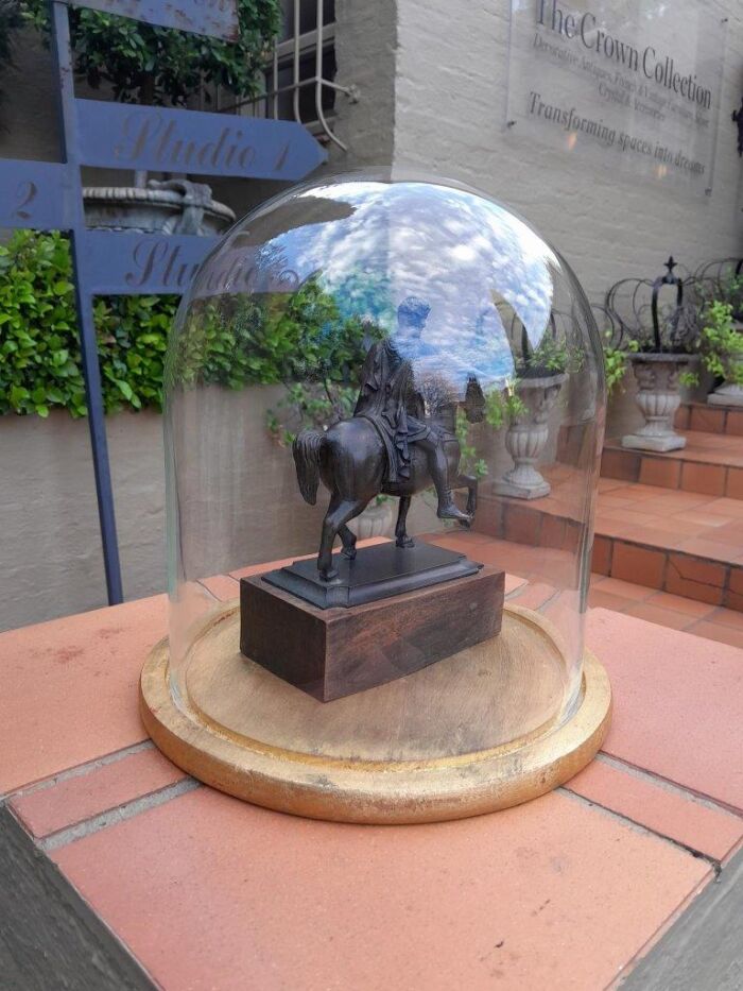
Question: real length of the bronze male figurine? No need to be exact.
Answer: 190 millimetres

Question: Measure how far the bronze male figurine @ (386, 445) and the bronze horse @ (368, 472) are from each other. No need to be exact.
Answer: 22 millimetres

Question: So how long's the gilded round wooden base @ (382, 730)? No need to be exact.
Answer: 286 millimetres

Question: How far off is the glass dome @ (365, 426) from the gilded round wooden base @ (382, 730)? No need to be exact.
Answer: 193 millimetres

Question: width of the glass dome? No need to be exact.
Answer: 299 millimetres

